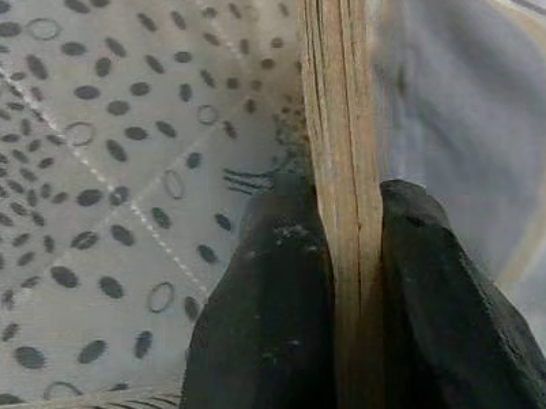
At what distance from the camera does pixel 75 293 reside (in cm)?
15.8

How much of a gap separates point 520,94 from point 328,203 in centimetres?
17.4

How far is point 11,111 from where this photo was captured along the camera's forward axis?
15.9cm

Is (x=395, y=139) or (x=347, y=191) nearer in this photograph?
(x=347, y=191)

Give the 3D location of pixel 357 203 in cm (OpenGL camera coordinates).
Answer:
(1.1, 0.0, -7.4)

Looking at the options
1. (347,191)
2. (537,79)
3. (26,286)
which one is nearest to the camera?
(347,191)

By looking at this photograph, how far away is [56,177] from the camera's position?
0.163 metres

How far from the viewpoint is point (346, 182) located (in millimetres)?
75

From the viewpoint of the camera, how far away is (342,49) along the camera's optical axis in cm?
7.9

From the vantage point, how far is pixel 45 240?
157mm

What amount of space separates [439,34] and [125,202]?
0.505ft

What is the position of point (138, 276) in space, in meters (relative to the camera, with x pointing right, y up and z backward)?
(-0.041, -0.021, -0.171)

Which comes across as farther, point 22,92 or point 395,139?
point 395,139

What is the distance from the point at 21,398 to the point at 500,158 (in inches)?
7.27

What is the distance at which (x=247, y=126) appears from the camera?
21.3cm

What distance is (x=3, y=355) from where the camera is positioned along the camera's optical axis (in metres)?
0.145

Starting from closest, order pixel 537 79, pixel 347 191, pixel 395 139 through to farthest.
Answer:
pixel 347 191, pixel 537 79, pixel 395 139

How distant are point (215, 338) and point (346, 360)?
20 mm

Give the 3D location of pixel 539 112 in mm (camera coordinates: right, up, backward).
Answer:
(105, 36, -209)

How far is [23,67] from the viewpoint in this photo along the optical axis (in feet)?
0.538

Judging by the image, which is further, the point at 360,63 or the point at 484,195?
the point at 484,195

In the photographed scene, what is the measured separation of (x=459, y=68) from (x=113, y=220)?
157mm

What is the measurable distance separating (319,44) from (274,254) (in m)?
0.032
